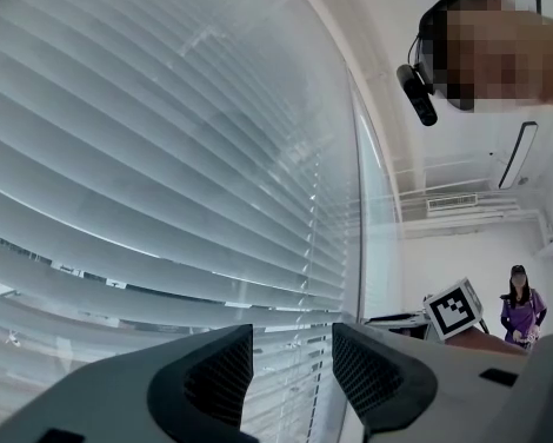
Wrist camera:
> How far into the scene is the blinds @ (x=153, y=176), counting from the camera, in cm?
approx. 10.4 cm
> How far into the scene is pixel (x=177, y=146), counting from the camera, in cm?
approx. 11.7 cm
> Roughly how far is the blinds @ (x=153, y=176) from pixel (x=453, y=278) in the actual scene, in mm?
approx. 3736 mm
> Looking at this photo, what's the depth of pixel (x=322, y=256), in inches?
approx. 9.6 in
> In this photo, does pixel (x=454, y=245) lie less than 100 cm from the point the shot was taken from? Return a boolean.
false
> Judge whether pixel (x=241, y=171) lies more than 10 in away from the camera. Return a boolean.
false
